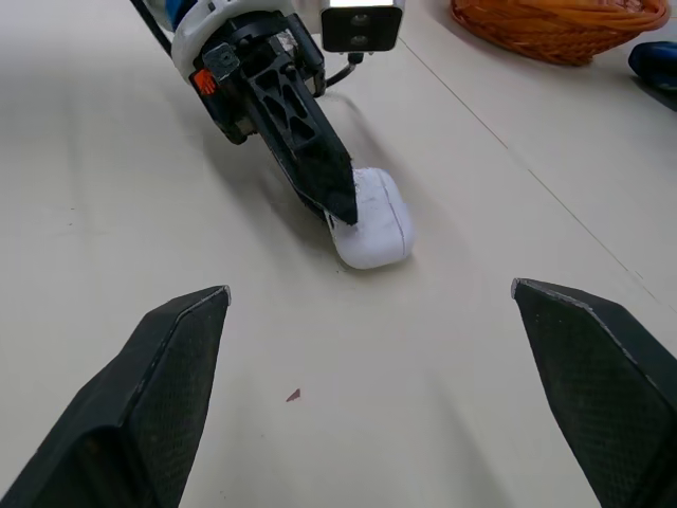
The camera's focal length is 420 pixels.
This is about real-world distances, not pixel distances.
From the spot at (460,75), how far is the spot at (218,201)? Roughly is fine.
12 in
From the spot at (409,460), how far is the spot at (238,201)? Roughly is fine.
6 in
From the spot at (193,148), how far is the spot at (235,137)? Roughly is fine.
2 in
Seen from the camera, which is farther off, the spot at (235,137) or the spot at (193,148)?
the spot at (193,148)
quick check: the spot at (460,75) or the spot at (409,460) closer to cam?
the spot at (409,460)
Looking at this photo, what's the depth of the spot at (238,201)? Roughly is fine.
9 in
